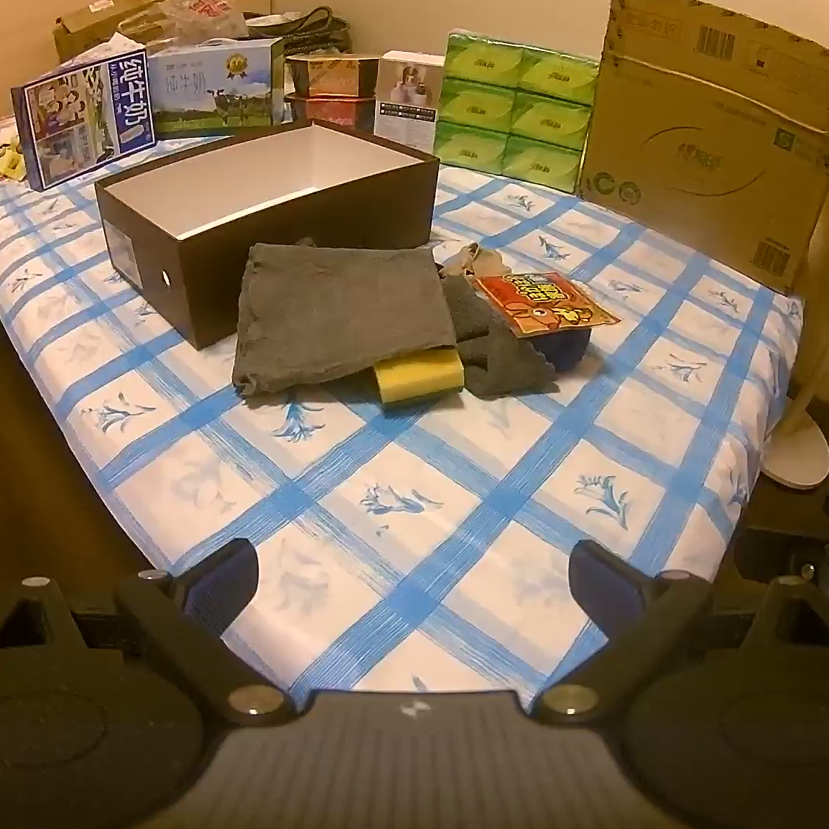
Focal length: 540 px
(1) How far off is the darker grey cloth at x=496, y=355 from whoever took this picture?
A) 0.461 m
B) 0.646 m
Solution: A
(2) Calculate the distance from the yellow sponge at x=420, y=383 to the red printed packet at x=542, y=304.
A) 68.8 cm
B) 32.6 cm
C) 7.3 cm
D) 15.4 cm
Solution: D
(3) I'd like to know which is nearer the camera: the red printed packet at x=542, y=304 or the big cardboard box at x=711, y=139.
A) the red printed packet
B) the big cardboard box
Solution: A
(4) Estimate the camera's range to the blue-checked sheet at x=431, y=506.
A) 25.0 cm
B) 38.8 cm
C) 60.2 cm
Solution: B
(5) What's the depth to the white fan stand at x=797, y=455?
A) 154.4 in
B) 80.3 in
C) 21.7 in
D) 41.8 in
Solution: D
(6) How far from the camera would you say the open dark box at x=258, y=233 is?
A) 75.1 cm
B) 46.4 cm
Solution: B
